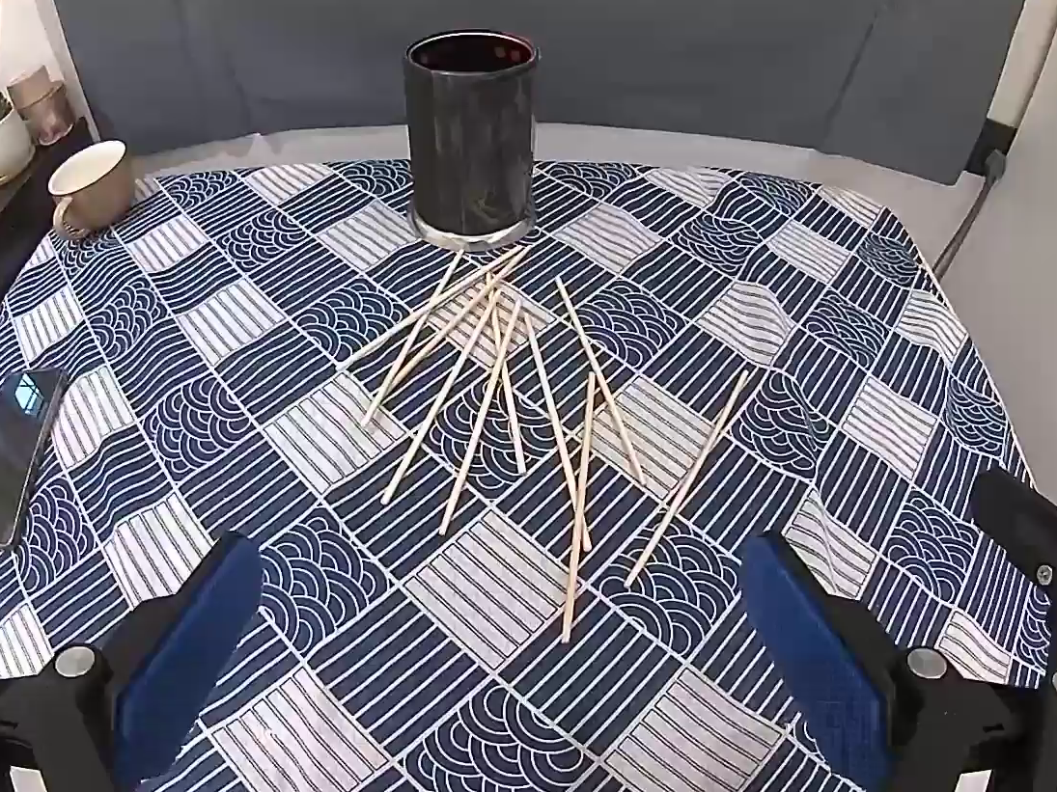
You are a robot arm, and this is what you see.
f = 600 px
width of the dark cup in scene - 9.7 cm
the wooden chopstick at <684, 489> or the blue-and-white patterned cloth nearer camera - the blue-and-white patterned cloth
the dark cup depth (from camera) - 38.5 cm
